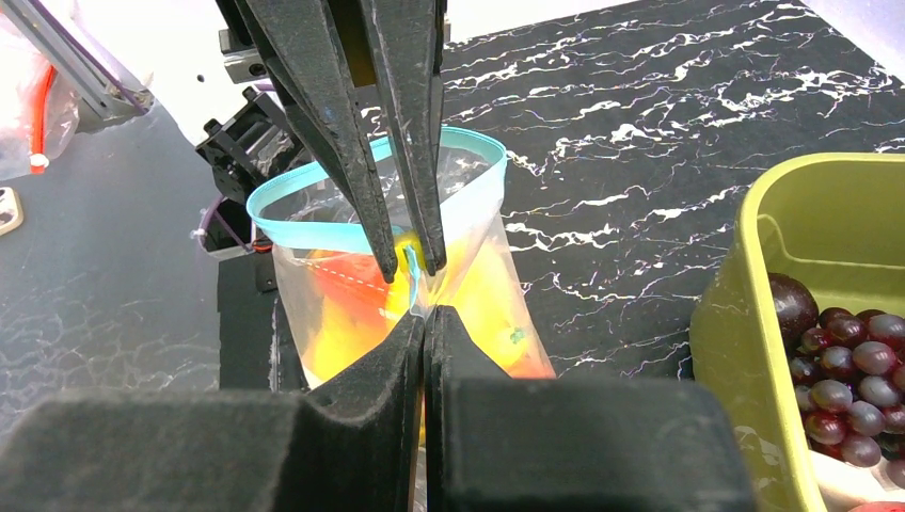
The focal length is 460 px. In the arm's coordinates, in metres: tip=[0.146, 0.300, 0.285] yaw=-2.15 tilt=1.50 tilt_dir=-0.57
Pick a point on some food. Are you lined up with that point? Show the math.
Food: pixel (843, 346)
Where the gripper would land if lowered vertically: (427, 313)
Offset right in the picture ≈ 0.257 m
Offset up in the picture ≈ 0.053 m (measured in the arm's xy plane; from this camera angle, the point appears below the landing spot)
Picture right, in the arm's axes = (cos(yaw), sin(yaw)) = (cos(-2.15), sin(-2.15)) = (-0.547, -0.837)
Picture up, in the arm's axes = (-sin(yaw), cos(yaw)) = (0.837, -0.547)
Move = offset right × picture right + offset up × picture up = 0.257 × (-0.547, -0.837) + 0.053 × (0.837, -0.547) = (-0.096, -0.244) m
Target = tip + move = (0.146, 0.300) + (-0.096, -0.244) = (0.050, 0.056) m
Distance to move = √((-0.096)² + (-0.244)²) = 0.262 m
Lined up (within 0.02 m)? 0.262 ≥ 0.02, so no
